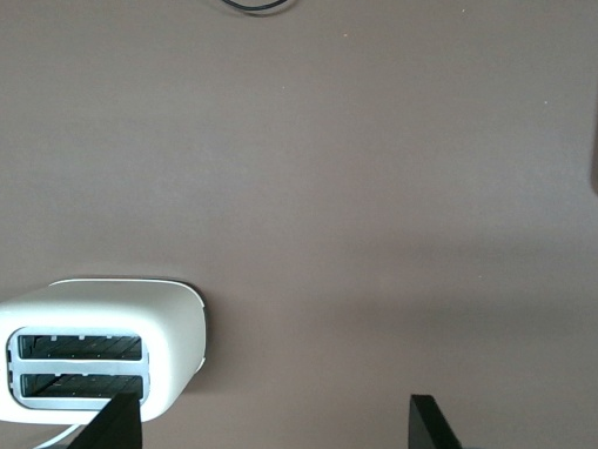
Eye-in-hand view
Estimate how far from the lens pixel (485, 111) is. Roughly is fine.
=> Pixel (485, 111) lies at roughly 60 centimeters from the camera.
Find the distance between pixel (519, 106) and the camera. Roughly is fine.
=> Pixel (519, 106) is at a depth of 60 centimeters.
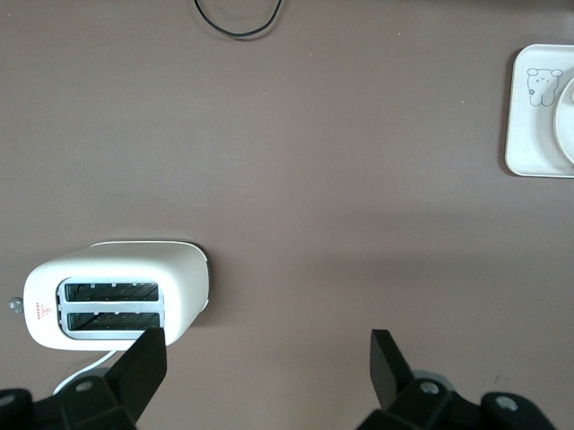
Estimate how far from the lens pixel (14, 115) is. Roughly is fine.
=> Pixel (14, 115) lies at roughly 60 centimeters from the camera.
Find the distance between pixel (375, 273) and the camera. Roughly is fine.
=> Pixel (375, 273) is at a depth of 63 centimeters.
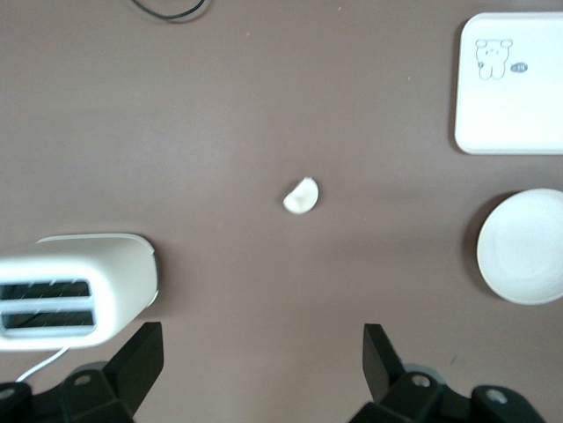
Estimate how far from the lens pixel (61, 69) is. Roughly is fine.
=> Pixel (61, 69) lies at roughly 57 centimeters from the camera.
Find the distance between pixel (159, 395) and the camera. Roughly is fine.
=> Pixel (159, 395) is at a depth of 64 centimeters.
